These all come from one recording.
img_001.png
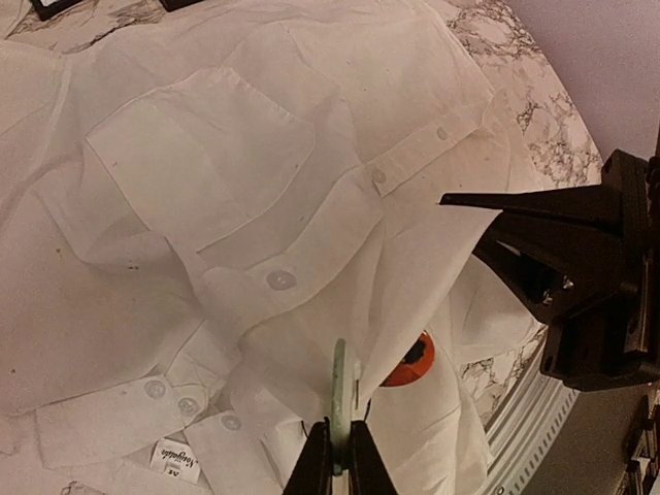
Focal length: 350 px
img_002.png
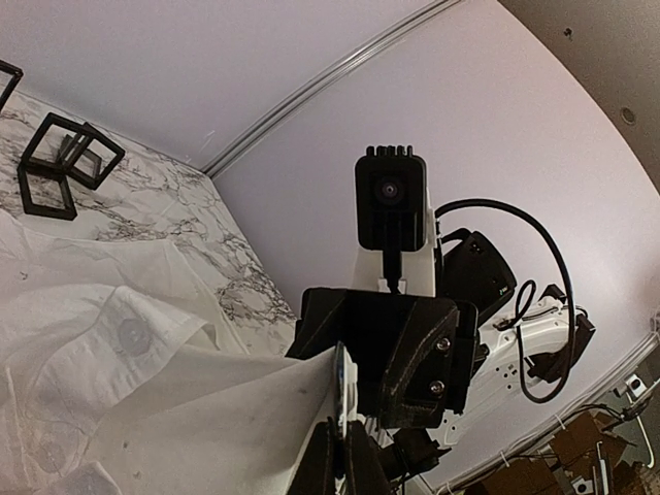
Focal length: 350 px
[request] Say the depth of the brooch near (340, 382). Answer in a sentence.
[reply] In camera coordinates, the brooch near (340, 382) has a depth of 10 cm.
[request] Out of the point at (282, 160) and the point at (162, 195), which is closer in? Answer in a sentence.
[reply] Checking the point at (282, 160) against the point at (162, 195), the one with less depth is the point at (162, 195).
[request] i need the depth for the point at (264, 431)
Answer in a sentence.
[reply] The point at (264, 431) lies at roughly 11 cm from the camera.
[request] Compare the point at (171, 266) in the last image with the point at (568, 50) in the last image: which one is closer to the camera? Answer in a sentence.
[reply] Between the point at (171, 266) in the last image and the point at (568, 50) in the last image, the lens is nearest to the point at (171, 266) in the last image.
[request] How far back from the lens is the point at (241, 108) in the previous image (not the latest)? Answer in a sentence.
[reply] The image puts the point at (241, 108) in the previous image (not the latest) at a depth of 23 cm.
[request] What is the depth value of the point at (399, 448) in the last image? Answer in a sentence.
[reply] Along the camera's viewing axis, the point at (399, 448) in the last image is 52 cm out.
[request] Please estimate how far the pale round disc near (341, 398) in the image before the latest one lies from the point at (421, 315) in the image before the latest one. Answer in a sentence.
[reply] The straight-line distance between the pale round disc near (341, 398) in the image before the latest one and the point at (421, 315) in the image before the latest one is 5 cm.
